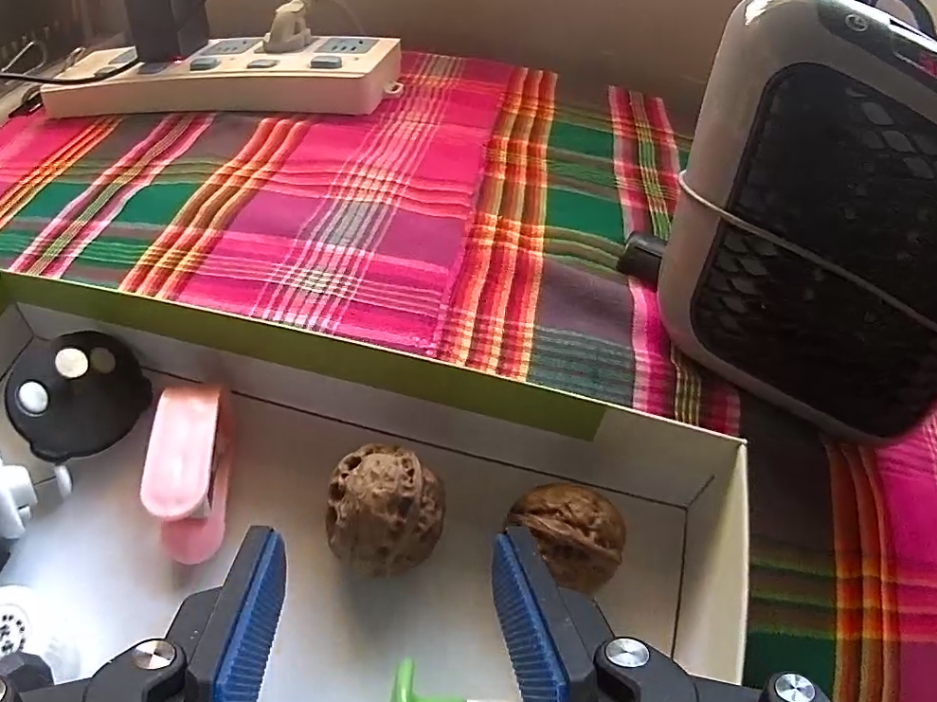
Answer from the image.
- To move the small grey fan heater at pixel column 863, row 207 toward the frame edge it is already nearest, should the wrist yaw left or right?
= left
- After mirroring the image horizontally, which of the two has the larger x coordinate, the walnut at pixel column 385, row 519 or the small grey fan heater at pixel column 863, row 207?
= the walnut
